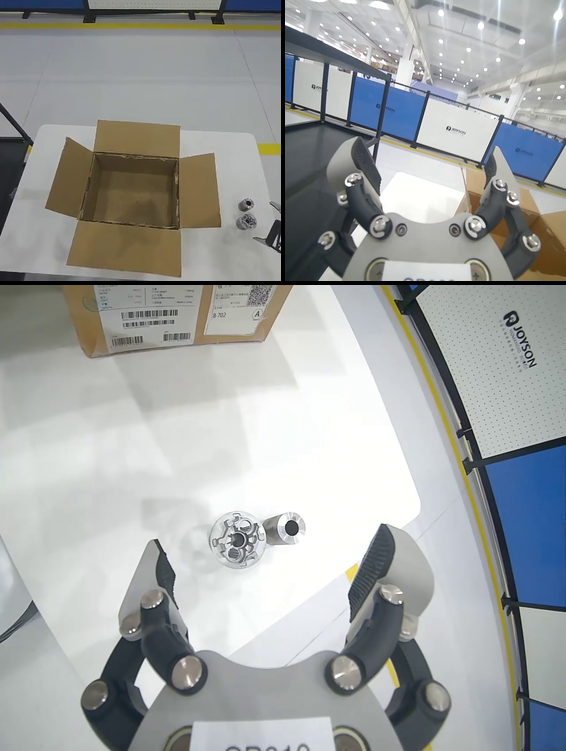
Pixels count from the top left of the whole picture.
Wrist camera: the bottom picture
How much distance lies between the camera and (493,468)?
1.736 m

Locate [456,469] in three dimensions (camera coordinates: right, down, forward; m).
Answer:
(1.468, -0.416, 1.696)

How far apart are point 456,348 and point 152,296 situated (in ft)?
7.827

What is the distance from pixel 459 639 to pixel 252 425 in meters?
2.063

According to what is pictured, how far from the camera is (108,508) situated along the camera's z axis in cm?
21.2

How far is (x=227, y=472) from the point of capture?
0.871 ft

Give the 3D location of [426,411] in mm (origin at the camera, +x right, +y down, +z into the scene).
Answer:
(1164, -847, 1607)

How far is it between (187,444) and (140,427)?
0.051 m

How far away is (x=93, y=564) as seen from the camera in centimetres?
20.2

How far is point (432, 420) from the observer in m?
1.625

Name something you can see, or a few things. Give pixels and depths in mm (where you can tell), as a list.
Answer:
- slotted metal disc [238,544]
- smaller bored cylinder [286,529]: 245 mm

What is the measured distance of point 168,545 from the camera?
23.1 cm

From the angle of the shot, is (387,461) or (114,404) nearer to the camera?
(114,404)

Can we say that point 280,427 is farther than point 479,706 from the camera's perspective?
No

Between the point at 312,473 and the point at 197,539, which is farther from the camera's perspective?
the point at 312,473

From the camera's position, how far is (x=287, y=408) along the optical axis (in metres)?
0.309

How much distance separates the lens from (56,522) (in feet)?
0.632

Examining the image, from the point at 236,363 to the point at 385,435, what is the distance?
0.965ft
